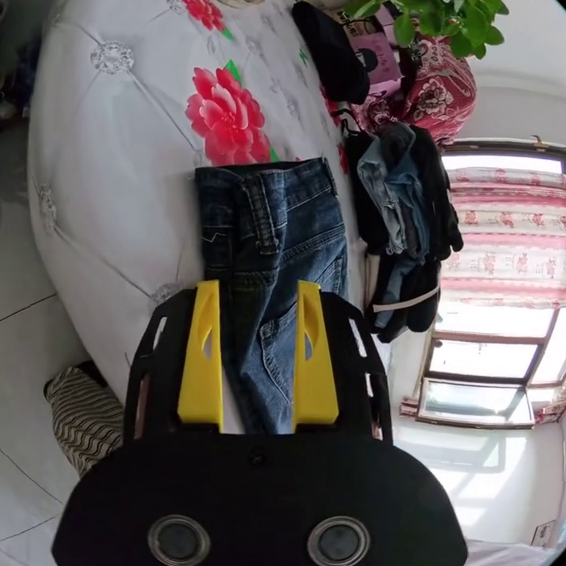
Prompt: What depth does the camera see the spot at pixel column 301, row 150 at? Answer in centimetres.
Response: 30.7 cm.

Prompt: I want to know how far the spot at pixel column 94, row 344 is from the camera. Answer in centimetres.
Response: 10.8 cm.

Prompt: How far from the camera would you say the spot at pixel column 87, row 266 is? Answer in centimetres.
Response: 10.1 cm.

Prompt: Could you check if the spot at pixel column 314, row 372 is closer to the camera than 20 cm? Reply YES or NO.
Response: YES.

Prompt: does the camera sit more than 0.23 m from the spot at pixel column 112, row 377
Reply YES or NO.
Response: NO.

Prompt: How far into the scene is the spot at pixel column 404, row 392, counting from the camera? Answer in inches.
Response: 90.8 in.

